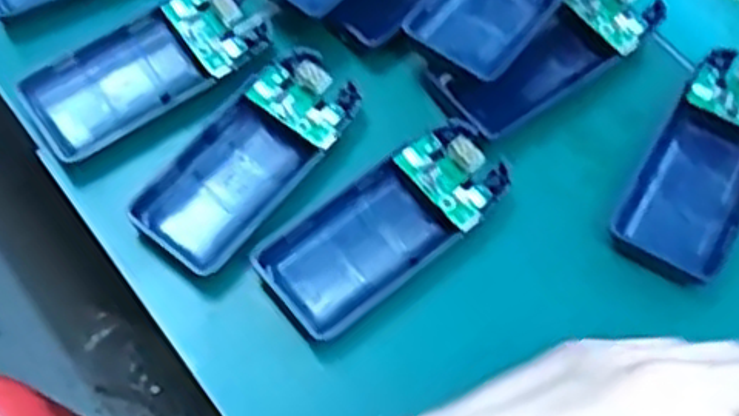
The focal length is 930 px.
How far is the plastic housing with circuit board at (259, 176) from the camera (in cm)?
37.1
